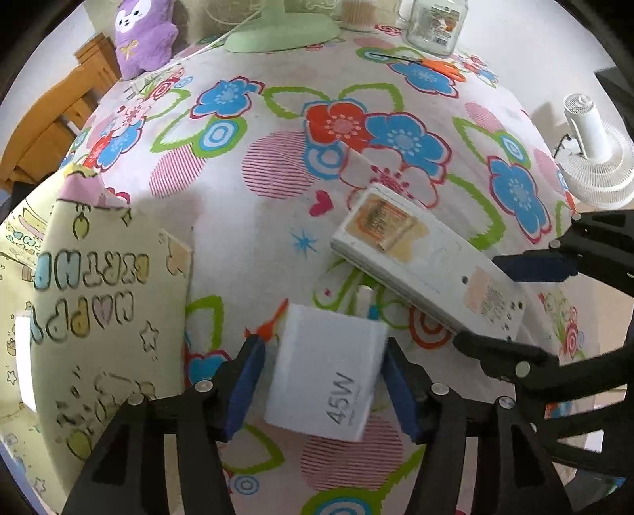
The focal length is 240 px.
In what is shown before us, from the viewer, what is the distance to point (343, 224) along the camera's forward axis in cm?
12.0

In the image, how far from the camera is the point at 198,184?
15.0 centimetres

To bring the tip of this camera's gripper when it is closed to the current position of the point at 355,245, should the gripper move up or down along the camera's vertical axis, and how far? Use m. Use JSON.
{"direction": "up", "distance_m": 0.050}

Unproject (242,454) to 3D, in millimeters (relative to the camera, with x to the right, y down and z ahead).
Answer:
(-44, 102, 106)

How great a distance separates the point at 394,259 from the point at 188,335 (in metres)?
0.121

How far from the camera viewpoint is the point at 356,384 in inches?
3.81

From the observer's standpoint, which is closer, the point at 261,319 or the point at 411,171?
the point at 261,319

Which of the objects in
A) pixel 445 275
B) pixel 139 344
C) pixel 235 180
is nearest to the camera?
pixel 139 344

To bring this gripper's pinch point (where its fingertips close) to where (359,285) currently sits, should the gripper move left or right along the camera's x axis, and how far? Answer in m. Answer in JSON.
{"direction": "right", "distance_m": 0.022}

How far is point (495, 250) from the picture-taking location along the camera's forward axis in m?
0.136

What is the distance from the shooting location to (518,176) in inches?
6.11

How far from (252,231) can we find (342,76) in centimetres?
19.3

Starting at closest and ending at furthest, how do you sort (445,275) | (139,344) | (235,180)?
(139,344), (445,275), (235,180)

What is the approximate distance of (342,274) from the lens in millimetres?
133

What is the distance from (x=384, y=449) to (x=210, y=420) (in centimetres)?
9.9

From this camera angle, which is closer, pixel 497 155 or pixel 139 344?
pixel 139 344

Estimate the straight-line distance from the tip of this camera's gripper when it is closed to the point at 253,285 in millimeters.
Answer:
47

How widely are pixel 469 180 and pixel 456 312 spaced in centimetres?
11.1

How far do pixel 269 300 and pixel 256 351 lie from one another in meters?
0.032

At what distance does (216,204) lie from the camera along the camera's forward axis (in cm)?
14.5

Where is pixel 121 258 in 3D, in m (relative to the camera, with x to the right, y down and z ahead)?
(-0.076, -0.007, 0.071)

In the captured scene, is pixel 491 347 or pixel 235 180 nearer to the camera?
pixel 491 347

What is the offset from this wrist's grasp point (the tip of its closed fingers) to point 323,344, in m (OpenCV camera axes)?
(0.002, -0.006, -0.029)

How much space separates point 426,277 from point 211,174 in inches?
6.13

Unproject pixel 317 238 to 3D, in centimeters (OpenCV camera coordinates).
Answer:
(-0.1, -2.2, 13.8)

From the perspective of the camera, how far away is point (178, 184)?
0.494ft

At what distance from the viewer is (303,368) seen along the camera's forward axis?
0.324 ft
